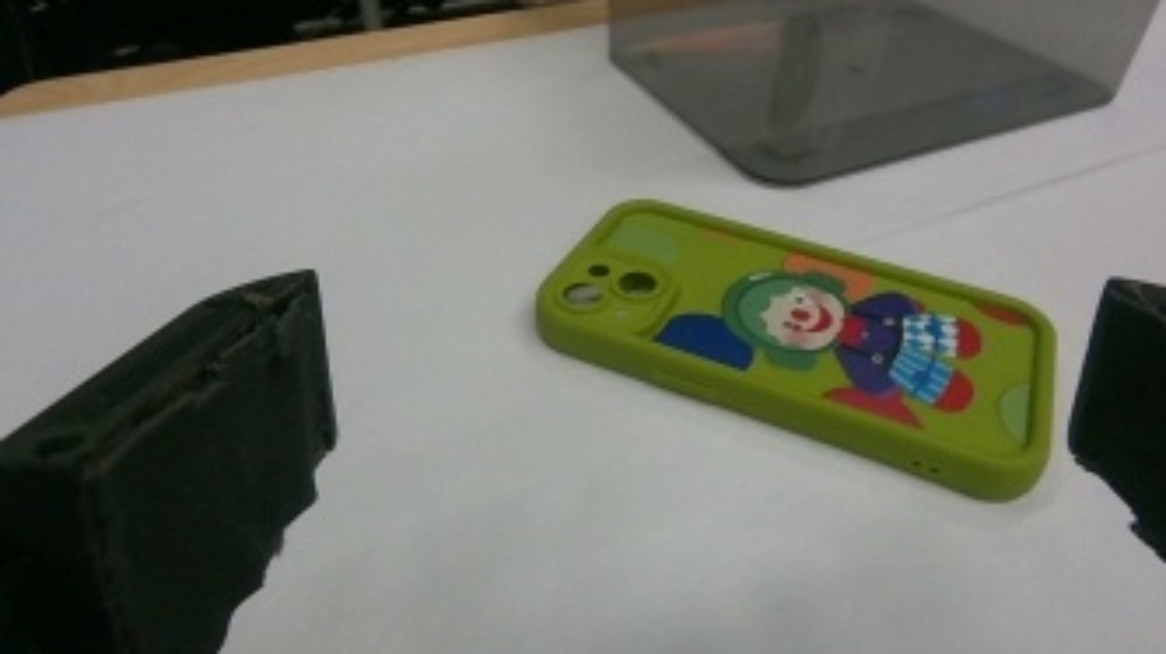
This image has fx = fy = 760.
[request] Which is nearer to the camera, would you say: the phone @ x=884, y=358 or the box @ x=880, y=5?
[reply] The phone is the nearer one.
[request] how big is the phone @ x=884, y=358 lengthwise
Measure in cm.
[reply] Roughly 15.0 cm at its longest.
